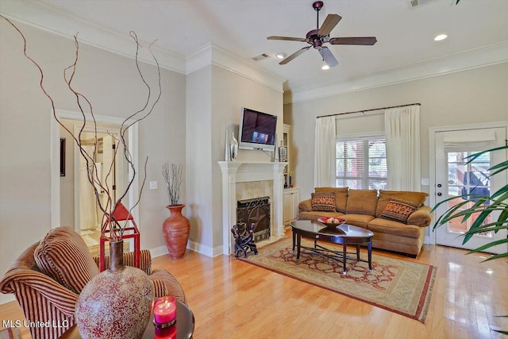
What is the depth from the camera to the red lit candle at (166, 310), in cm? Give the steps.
Edge pixels: (165, 296), (165, 324)
Physical size across the line of sight ≈ 13.7 cm
Apparent size = 324 - 296 = 28 px
Focal length ≈ 250 px
Depth = focal length · physical size / apparent size = 250 · 13.7 / 28 = 122.3 cm
